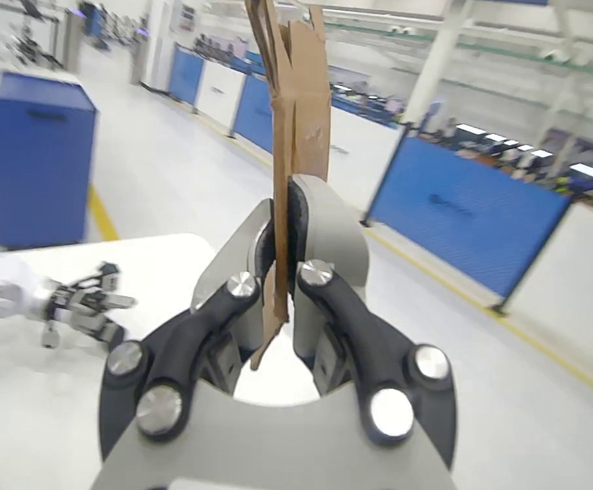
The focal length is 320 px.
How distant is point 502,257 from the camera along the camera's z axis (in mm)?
2639

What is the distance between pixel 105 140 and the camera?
11.450ft

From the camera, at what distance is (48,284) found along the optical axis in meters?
0.533

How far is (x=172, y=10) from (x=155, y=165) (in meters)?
3.391

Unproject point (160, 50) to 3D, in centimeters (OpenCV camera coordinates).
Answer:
(-243.0, -352.8, 512.0)

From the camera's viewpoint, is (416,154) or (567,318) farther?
(416,154)

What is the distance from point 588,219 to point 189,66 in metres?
5.990

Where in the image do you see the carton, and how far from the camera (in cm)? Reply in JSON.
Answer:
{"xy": [294, 83], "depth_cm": 11.7}

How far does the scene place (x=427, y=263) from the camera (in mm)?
3191

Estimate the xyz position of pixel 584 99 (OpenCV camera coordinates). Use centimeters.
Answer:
(357.4, -177.0, 380.0)

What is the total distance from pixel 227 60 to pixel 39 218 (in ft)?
16.380

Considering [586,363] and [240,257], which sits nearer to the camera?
[240,257]

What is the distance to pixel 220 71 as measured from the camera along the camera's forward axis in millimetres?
5101

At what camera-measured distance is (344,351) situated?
81 millimetres

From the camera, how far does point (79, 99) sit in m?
1.533

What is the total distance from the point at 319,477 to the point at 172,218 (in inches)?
107.01

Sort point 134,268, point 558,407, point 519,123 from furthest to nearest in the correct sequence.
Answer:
1. point 519,123
2. point 558,407
3. point 134,268

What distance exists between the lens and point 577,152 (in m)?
3.936
